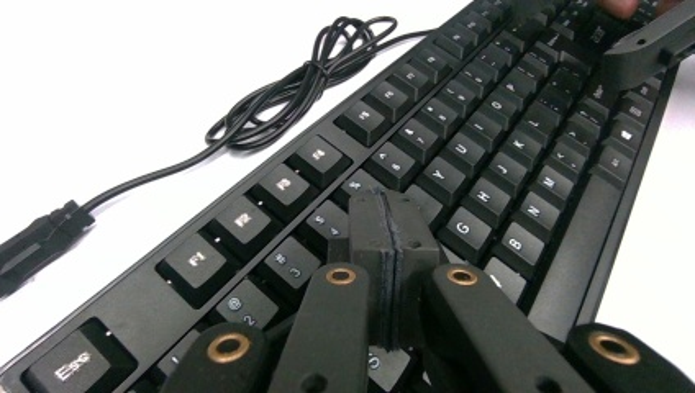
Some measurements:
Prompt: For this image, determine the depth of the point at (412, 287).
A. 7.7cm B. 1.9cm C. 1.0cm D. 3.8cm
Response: A

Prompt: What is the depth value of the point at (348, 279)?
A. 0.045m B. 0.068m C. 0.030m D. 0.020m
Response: B

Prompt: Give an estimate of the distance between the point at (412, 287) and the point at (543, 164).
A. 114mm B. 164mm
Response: A

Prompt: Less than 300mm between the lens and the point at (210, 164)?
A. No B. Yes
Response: B

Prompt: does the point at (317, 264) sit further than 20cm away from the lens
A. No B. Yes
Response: A

